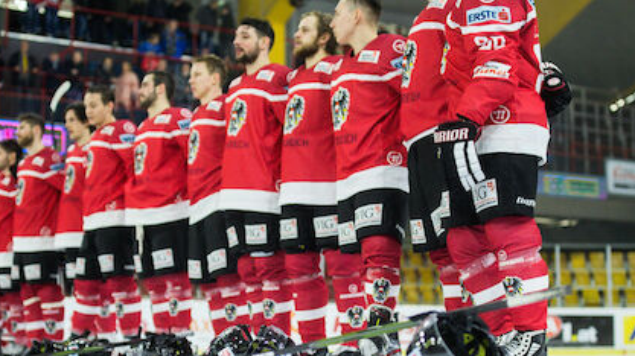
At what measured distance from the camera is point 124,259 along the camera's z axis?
6215mm

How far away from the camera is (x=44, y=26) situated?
17219 millimetres

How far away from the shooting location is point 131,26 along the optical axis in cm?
1816

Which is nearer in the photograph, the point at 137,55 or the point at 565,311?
the point at 565,311

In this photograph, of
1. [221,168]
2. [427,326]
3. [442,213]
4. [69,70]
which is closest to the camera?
[427,326]

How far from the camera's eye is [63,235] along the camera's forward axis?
6.73m

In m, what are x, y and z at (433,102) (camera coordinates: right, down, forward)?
(0.48, -0.31, 4.10)

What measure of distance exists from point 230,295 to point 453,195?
1940mm

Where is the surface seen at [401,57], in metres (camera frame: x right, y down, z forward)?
(0.39, -0.56, 4.58)

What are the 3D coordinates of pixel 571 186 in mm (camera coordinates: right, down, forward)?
(4394, 142, 17425)

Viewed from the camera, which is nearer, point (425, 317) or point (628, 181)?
point (425, 317)

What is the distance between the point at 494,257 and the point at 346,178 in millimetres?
927

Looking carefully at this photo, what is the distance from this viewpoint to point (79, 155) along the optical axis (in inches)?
269

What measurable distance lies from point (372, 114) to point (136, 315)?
2524mm

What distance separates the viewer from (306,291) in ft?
15.6

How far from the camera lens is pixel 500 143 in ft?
12.1

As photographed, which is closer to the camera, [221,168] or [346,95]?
[346,95]

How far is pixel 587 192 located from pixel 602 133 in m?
1.06

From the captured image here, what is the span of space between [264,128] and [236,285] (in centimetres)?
86

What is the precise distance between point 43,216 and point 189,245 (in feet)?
6.71

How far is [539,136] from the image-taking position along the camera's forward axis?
3734 millimetres

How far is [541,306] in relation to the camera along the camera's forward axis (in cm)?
358

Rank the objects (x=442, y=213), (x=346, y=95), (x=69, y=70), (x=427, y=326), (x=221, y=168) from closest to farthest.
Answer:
1. (x=427, y=326)
2. (x=442, y=213)
3. (x=346, y=95)
4. (x=221, y=168)
5. (x=69, y=70)
